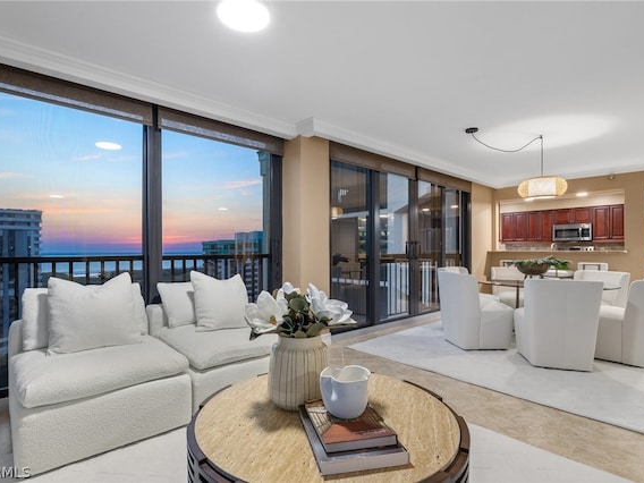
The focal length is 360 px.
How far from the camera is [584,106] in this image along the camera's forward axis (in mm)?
3559

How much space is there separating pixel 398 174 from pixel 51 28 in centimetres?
420

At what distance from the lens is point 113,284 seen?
2506 millimetres

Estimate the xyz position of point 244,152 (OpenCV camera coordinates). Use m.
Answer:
(-0.89, -1.02, 4.09)

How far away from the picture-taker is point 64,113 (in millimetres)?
2823

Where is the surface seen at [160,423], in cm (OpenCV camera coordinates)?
(-99, 111, 217)

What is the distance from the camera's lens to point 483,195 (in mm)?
7411

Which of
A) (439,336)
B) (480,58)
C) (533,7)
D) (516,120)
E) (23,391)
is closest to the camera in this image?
(23,391)

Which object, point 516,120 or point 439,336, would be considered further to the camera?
point 439,336

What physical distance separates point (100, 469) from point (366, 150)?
4.08 m

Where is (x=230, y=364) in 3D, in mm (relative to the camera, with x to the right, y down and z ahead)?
(-650, 875, 2543)

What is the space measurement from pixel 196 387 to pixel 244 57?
2315 mm

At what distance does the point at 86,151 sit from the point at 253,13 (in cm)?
191

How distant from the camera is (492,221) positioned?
25.4ft

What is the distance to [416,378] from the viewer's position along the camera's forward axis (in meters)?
3.21

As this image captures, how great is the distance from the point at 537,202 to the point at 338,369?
7.95 m

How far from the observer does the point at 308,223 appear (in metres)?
4.05

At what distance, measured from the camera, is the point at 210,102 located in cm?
331

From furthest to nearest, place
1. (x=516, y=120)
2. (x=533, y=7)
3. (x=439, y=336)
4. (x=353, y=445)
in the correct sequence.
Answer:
1. (x=439, y=336)
2. (x=516, y=120)
3. (x=533, y=7)
4. (x=353, y=445)

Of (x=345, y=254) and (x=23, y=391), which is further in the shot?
(x=345, y=254)

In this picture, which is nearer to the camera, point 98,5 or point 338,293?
point 98,5

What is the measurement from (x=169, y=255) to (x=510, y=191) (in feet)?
22.1

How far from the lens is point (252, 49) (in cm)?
248
